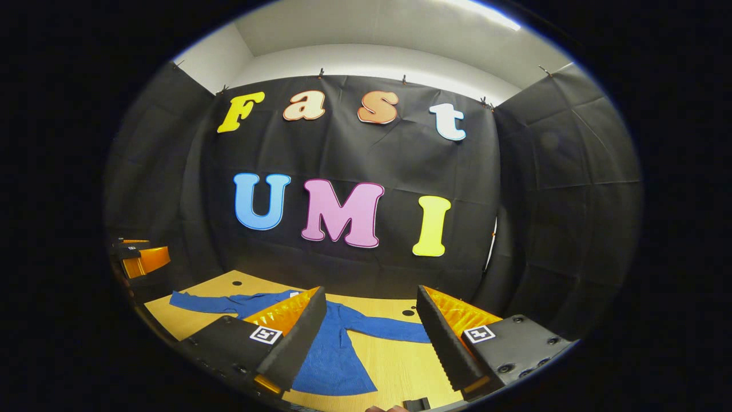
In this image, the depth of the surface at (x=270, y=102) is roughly 77.5 cm.
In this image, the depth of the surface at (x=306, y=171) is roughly 79.6 cm.
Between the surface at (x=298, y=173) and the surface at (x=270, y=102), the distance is 56.6 cm.
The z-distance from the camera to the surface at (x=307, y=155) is 79.4 cm.
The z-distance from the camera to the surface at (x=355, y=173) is 78.9 cm.
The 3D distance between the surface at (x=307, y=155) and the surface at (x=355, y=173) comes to 25.4 cm.
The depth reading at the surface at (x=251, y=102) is 76.9 cm.
